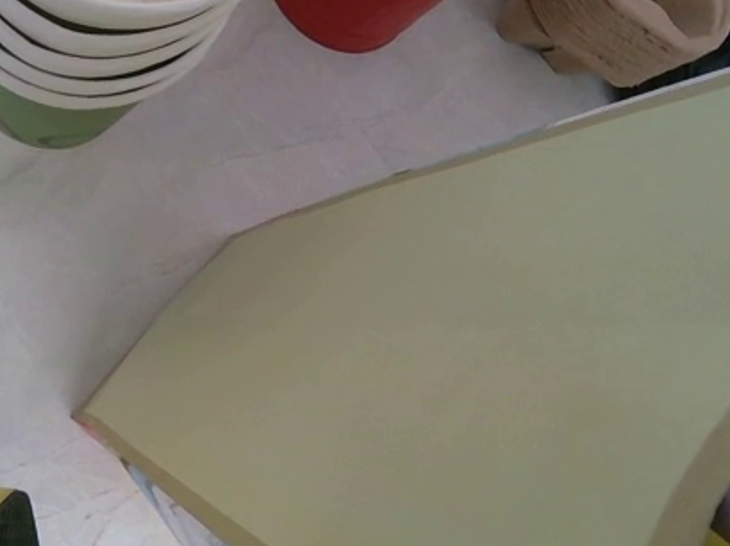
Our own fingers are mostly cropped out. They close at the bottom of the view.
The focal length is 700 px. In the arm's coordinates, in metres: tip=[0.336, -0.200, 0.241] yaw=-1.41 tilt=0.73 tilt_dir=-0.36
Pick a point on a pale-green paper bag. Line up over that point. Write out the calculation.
Pale-green paper bag: pixel (488, 366)
Where the gripper would land: (50, 422)
Error right in the image ~ 0.037 m
Error up in the image ~ 0.020 m
Image right, in the arm's axes = (cos(yaw), sin(yaw)) = (cos(-1.41), sin(-1.41)) = (0.160, -0.987)
Image up, in the arm's axes = (-sin(yaw), cos(yaw)) = (0.987, 0.160)
Move = error right * image right + error up * image up = 0.037 * (0.160, -0.987) + 0.020 * (0.987, 0.160) = (0.026, -0.033) m
Goal = tip + move = (0.336, -0.200) + (0.026, -0.033) = (0.362, -0.233) m
Distance to move = sqrt(0.026**2 + (-0.033)**2) = 0.042 m
Already lined up (within 0.02 m)? 0.042 >= 0.02, so no
